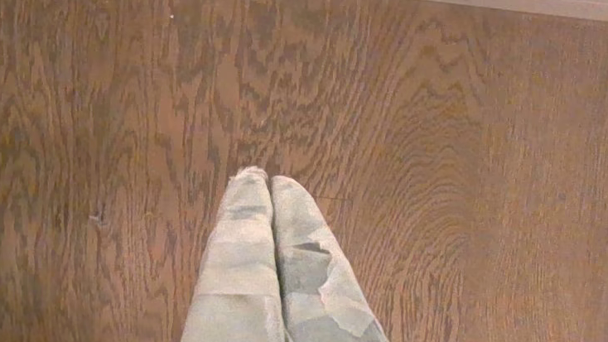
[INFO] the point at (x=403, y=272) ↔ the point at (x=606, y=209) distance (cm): 24.1
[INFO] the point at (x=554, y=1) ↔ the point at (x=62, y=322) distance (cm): 61.9
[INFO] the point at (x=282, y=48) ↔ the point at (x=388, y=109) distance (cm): 13.3
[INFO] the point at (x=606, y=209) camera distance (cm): 65.2
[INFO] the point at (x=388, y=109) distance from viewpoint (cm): 60.9
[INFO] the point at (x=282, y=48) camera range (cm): 59.0
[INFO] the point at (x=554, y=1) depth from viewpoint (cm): 60.8
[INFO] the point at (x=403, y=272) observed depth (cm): 60.6
